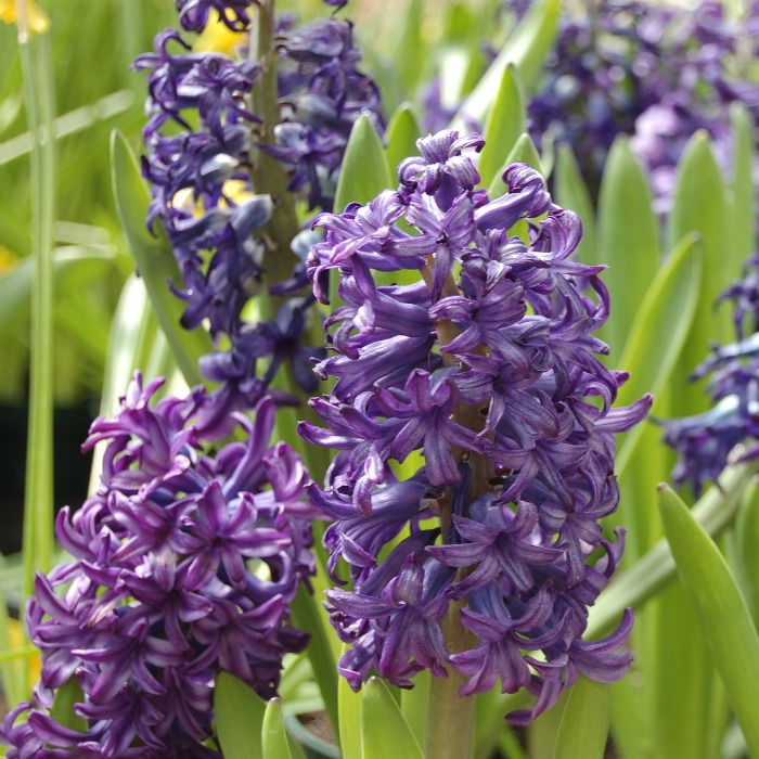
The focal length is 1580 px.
Operator: teleop here, will the green leaf seen at (717, 261) fit between the pads at 3.6 centimetres open?
Robot: yes
Operator: What's the distance to the long green leaf blade seen at (154, 260) from the camera position?
Robot: 44.0 centimetres
